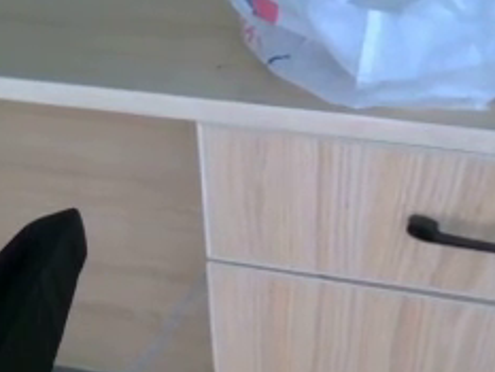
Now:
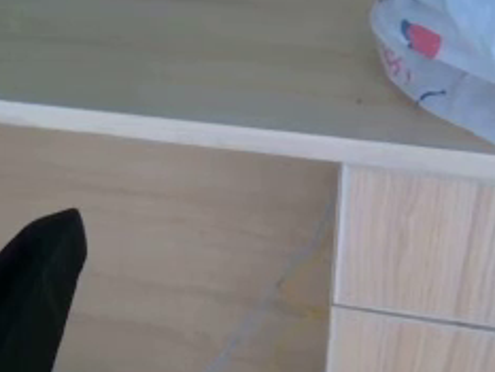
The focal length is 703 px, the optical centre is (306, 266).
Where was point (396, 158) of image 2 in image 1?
[240, 116]
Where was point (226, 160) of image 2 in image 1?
[163, 140]
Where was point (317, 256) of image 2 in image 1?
hidden
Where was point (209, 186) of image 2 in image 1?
[149, 166]
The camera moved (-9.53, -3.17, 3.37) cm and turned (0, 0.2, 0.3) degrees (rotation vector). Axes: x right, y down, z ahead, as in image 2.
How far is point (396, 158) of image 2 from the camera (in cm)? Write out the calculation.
In image 1: (240, 116)
Lens distortion: small
Corrected for the turn = (240, 116) rotated by (0, -0.2, -0.3) degrees = (237, 116)
Parallax in x = 237 - 396 = -159 px
Pixels from centre = 237 - 306 = -69 px
Depth = (focal length × move right - pixels from centre × move ahead) / parallax = (703 × (-9.53) - (-69) × 3.37) / (-159) = (-6699.59 - (-232.53)) / (-159) = -6467.06 / (-159) = 40.7 cm
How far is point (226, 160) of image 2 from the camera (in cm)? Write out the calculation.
In image 1: (163, 140)
Lens distortion: small
Corrected for the turn = (163, 140) rotated by (0, -0.2, -0.3) degrees = (160, 141)
Parallax in x = 160 - 226 = -66 px
Pixels from centre = 160 - 306 = -146 px
Depth = (focal length × move right - pixels from centre × move ahead) / parallax = (703 × (-9.53) - (-146) × 3.37) / (-66) = (-6699.59 - (-492.02)) / (-66) = -6207.57 / (-66) = 94.1 cm
